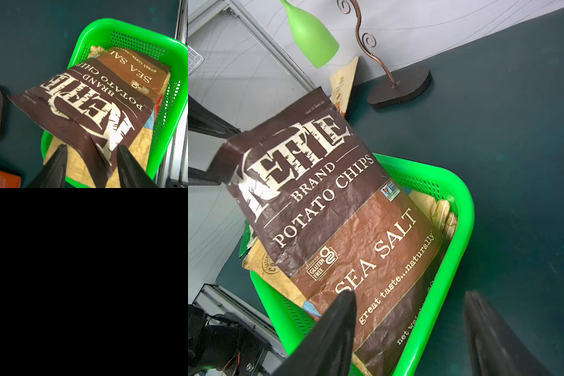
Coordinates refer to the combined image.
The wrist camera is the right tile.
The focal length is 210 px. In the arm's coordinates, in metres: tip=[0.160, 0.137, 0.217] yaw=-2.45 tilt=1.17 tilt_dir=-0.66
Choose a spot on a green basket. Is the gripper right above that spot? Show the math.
Green basket: at (463, 208)
Where the gripper would land: (492, 337)
Offset right in the image ≈ 0.010 m (as if seen from straight overhead; perspective puts the point's pixel left of the landing spot)
Offset up in the image ≈ 0.106 m
Image right, in the arm's axes = (cos(yaw), sin(yaw)) = (cos(-2.45), sin(-2.45)) = (-0.770, -0.638)
Image up, in the arm's axes = (-sin(yaw), cos(yaw)) = (0.638, -0.770)
Move = offset right · image right + offset up · image up = 0.010 · (-0.770, -0.638) + 0.106 · (0.638, -0.770) = (0.060, -0.088) m
New position = tip + move = (0.160, 0.137) + (0.060, -0.088) = (0.220, 0.049) m
Length of the move = √(0.060² + (-0.088)²) = 0.107 m
Lined up (within 0.02 m)? 0.107 ≥ 0.02, so no
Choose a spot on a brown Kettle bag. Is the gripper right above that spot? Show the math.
Brown Kettle bag: at (333, 208)
Where the gripper would land: (492, 337)
Offset right in the image ≈ -0.119 m
Offset up in the image ≈ 0.105 m
Image right, in the arm's axes = (cos(yaw), sin(yaw)) = (cos(-2.45), sin(-2.45)) = (-0.770, -0.638)
Image up, in the arm's axes = (-sin(yaw), cos(yaw)) = (0.638, -0.770)
Move = offset right · image right + offset up · image up = -0.119 · (-0.770, -0.638) + 0.105 · (0.638, -0.770) = (0.159, -0.005) m
New position = tip + move = (0.160, 0.137) + (0.159, -0.005) = (0.319, 0.132) m
Length of the move = √(0.159² + (-0.005)²) = 0.159 m
Lined up (within 0.02 m)? 0.159 ≥ 0.02, so no
